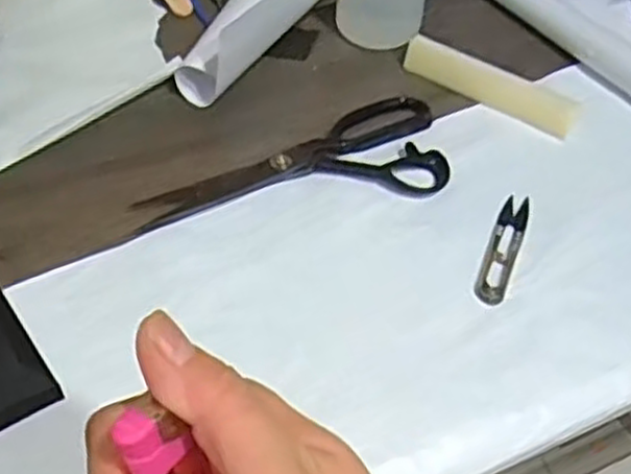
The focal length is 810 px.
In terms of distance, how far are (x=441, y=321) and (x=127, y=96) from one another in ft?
1.044

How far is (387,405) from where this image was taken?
0.511 meters

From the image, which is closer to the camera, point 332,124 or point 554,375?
point 554,375

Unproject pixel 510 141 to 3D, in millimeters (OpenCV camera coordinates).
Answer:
(154, -75, 647)

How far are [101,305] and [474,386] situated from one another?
0.247 metres

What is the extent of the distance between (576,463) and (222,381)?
1.135 metres

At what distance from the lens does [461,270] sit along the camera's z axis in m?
0.568

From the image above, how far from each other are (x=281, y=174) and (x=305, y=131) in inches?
2.42

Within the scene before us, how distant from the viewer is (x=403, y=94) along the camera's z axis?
2.214ft

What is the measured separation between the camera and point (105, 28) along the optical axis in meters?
0.713

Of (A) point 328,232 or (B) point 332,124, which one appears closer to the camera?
(A) point 328,232

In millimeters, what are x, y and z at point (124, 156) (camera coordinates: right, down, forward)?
(-150, -64, 633)

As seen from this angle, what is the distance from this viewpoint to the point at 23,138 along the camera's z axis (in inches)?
25.15

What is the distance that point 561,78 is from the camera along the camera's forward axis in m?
0.696

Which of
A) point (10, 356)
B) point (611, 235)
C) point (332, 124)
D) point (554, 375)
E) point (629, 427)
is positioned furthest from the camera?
point (629, 427)

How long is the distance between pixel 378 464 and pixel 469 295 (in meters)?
0.134

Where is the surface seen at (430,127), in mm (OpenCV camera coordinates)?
(92, -87, 655)

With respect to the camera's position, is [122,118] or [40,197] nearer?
[40,197]

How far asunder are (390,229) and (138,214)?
185 mm

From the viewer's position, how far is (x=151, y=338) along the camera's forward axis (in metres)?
0.217

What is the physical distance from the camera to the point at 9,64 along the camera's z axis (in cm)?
68.7

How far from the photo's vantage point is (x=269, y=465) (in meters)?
0.215

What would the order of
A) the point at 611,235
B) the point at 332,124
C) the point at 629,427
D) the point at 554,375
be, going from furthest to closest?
the point at 629,427 → the point at 332,124 → the point at 611,235 → the point at 554,375
